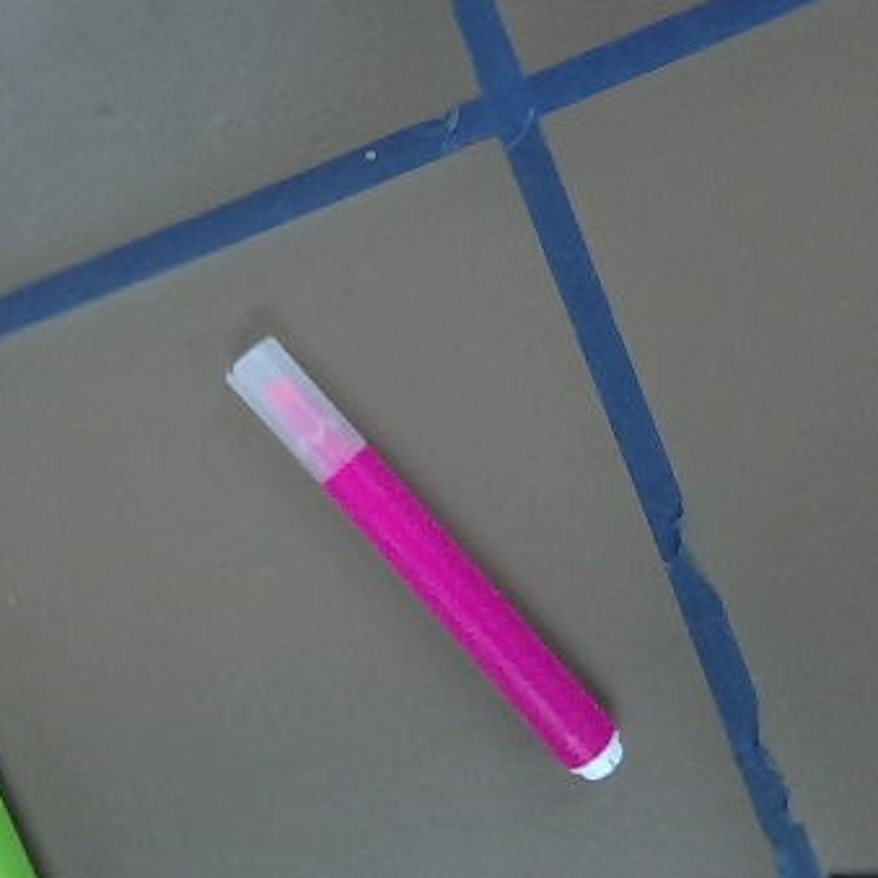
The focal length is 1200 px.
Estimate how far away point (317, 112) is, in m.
0.291
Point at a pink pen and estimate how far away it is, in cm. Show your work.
Location: (560, 710)
Edges: (246, 352), (612, 769)
Size in pixels = sqrt((612 - 246)^2 + (769 - 352)^2) = 555 px
True size: about 13.3 cm
Distance from the camera = focal length * true size / size in pixels = 1200 * 13.3 / 555 = 28.8 cm
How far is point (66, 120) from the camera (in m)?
0.296
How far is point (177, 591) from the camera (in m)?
0.303
